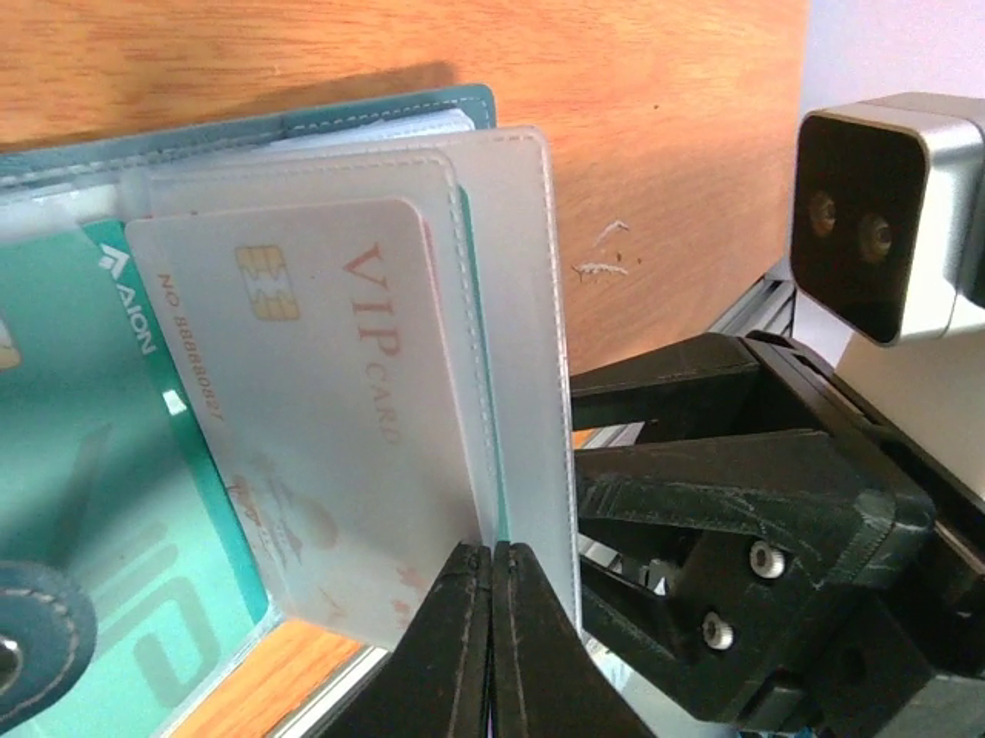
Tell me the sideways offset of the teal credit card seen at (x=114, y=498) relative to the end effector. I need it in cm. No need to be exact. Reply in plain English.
To be in line with the teal credit card seen at (x=114, y=498), the fingertips should slide 6cm left.
